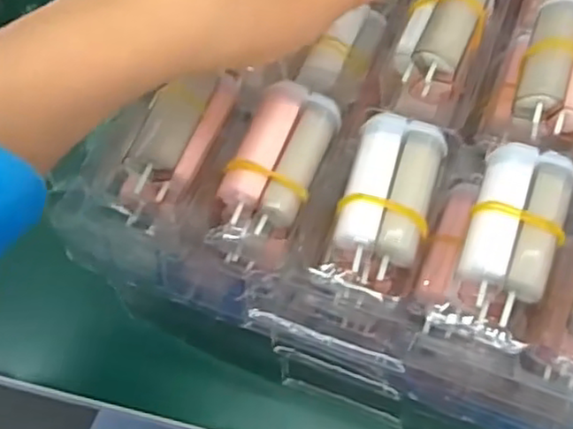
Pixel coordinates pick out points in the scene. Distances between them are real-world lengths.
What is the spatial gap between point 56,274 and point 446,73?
0.948 feet

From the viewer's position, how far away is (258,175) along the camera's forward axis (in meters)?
0.28

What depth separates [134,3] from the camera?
0.23 meters

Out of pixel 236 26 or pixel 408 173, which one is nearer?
pixel 236 26

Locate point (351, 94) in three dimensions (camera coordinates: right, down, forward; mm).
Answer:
(34, -63, 346)

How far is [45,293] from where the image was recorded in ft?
1.45

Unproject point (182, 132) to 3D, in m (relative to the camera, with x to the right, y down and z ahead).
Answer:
(-0.046, -0.037, 0.295)

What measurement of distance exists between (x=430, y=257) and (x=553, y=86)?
9.3cm

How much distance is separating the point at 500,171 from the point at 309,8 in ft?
0.34

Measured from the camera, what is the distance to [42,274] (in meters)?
0.44

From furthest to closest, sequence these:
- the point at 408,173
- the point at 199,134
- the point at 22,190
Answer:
1. the point at 199,134
2. the point at 408,173
3. the point at 22,190

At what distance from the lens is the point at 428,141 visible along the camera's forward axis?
10.93 inches

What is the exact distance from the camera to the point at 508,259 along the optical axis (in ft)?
0.83

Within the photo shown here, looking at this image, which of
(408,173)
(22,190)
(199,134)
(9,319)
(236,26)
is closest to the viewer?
(22,190)

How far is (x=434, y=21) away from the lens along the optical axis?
12.20 inches

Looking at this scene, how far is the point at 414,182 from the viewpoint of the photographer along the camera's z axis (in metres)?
0.27

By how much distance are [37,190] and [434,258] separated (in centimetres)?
17.3

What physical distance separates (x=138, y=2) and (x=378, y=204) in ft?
0.39

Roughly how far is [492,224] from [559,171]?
0.118 feet

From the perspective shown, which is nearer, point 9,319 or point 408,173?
point 408,173

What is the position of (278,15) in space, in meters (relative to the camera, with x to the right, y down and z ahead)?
(-0.003, -0.077, 0.253)

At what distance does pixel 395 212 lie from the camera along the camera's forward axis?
264 mm

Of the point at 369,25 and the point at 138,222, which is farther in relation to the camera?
the point at 369,25
